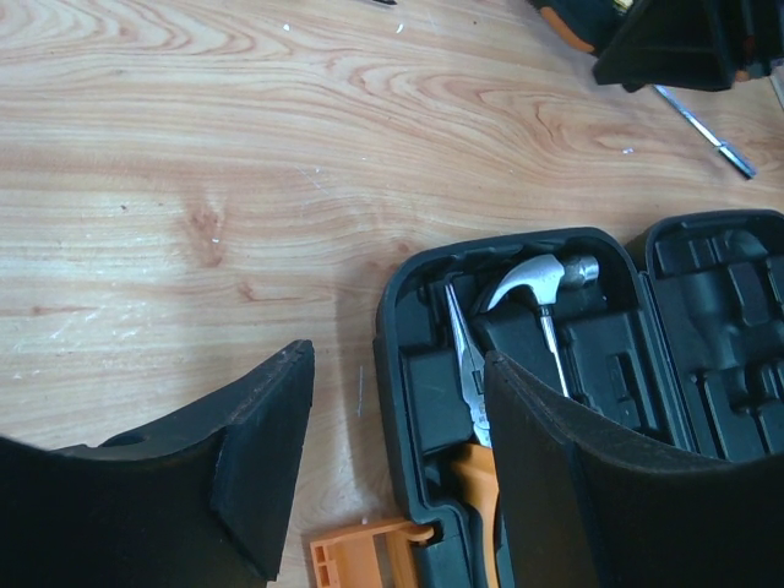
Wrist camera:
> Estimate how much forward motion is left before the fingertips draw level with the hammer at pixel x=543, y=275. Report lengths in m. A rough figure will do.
0.08 m
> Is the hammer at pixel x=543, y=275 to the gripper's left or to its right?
right
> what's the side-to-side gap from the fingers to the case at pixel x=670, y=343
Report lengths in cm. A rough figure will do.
right 14 cm
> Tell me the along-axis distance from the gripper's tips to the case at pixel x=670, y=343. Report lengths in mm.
62 mm
